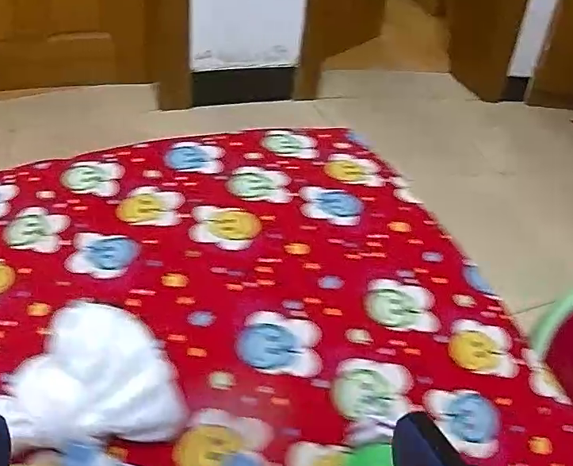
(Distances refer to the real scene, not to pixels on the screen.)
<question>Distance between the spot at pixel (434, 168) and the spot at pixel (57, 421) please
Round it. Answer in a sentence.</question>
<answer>The spot at pixel (434, 168) and the spot at pixel (57, 421) are 5 feet apart.</answer>
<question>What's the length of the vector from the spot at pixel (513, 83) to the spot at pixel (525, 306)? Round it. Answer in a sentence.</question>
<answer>distance from the spot at pixel (513, 83) to the spot at pixel (525, 306) is roughly 4 feet</answer>
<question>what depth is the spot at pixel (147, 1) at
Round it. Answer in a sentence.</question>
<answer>The spot at pixel (147, 1) lies at roughly 5 feet from the camera.</answer>
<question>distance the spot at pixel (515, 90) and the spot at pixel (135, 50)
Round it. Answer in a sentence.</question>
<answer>Taking depth into account, the spot at pixel (515, 90) and the spot at pixel (135, 50) are 5 feet apart.</answer>
